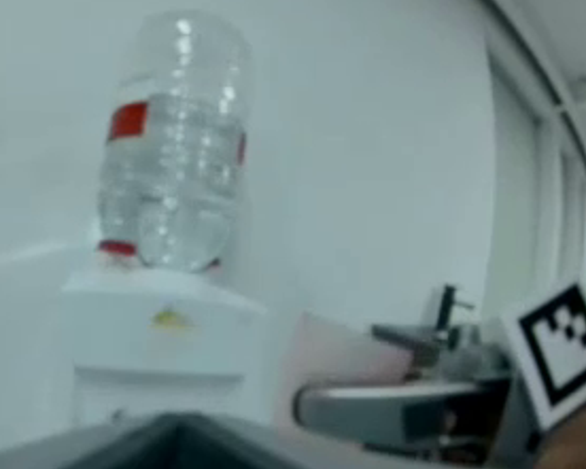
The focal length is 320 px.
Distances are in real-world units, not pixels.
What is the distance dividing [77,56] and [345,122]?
785mm

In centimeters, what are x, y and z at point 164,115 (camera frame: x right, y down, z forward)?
(-17.5, -17.6, 42.3)

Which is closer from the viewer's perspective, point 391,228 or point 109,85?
point 109,85

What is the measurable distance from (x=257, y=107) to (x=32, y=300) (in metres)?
0.741

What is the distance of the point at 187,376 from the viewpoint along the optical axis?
398mm

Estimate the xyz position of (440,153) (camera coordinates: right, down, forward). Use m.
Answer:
(0.618, -0.328, 1.358)

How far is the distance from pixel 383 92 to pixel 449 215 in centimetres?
58.3

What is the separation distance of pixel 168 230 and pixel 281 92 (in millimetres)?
622

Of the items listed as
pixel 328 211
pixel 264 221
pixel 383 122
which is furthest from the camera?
pixel 383 122

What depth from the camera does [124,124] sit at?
1.372 ft

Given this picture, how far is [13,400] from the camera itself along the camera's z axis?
0.469m

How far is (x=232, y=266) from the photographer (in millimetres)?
805

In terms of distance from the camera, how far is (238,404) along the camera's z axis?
444 mm

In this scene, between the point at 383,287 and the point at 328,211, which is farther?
the point at 383,287

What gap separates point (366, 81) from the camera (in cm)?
110.0

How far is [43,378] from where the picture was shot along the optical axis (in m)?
0.515

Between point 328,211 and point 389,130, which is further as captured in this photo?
point 389,130

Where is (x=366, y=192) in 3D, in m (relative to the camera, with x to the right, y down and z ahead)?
(0.239, -0.137, 1.087)

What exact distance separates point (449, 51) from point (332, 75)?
2.837 ft

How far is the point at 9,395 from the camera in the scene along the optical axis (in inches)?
18.28

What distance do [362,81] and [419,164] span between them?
38.4 centimetres

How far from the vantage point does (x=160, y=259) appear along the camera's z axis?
0.441m

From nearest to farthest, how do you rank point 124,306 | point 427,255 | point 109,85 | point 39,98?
1. point 124,306
2. point 39,98
3. point 109,85
4. point 427,255
